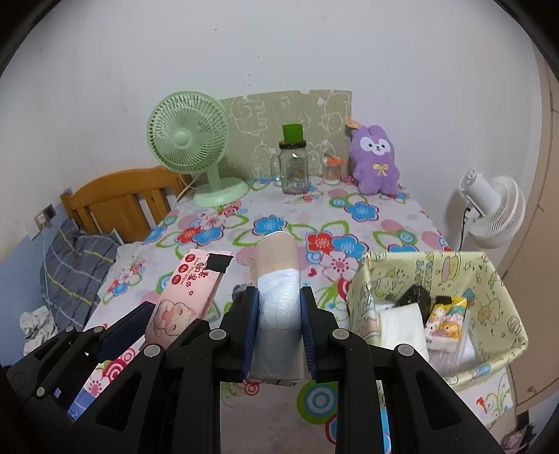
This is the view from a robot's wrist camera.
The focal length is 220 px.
Q1. Can you see whether the surface at (x=324, y=73) or the surface at (x=148, y=290) is farther from the camera? Answer in a sentence.
A1. My answer is the surface at (x=324, y=73).

Q2. what's the real distance the surface at (x=149, y=322) to the surface at (x=456, y=254)
Tell me briefly.
A2. Approximately 12.8in.

Q3. how much deeper in the frame is the surface at (x=276, y=203) than the surface at (x=149, y=322)
Answer in a sentence.
A3. It's 16.7in farther away.

Q4. Report the depth value at the surface at (x=128, y=136). Tell me briefly.
A4. Roughly 24.3in from the viewpoint.

Q5. What's the z-distance of the surface at (x=456, y=254) from the camera? Tell me briefly.
A5. Approximately 7.8in.

